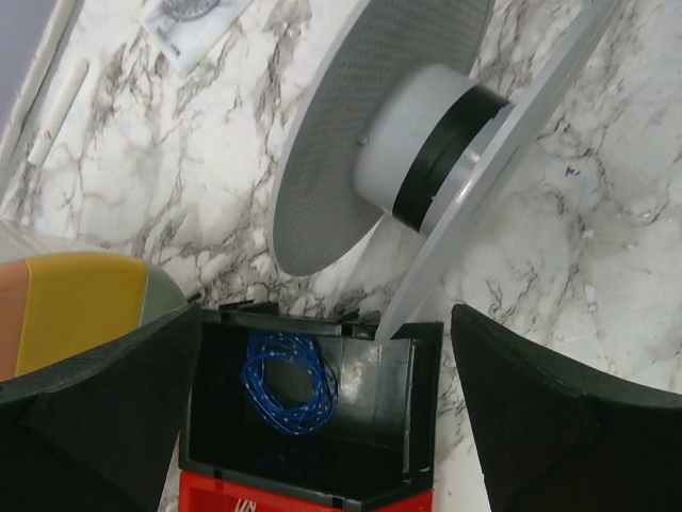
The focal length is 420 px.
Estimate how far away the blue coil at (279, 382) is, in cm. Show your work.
Real size ~ 8.2 cm
Endpoints: (241, 378), (337, 389)
Apparent size = sqrt((337 - 241)**2 + (389 - 378)**2) = 97 px
Distance = focal length * real size / apparent size = 420 * 8.2 / 97 = 35.5 cm
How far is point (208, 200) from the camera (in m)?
0.387
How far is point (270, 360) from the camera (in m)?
0.363
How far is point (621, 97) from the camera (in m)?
0.287
